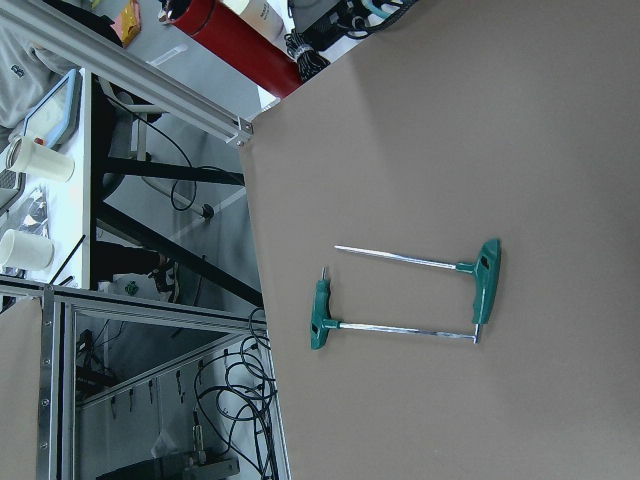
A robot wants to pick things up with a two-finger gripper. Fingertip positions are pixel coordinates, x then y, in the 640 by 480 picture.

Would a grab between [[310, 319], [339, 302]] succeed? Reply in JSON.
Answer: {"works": true}

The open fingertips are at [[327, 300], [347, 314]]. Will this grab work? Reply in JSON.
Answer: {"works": false, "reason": "too_narrow"}

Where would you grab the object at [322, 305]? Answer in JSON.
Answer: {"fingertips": [[301, 334], [345, 294]]}

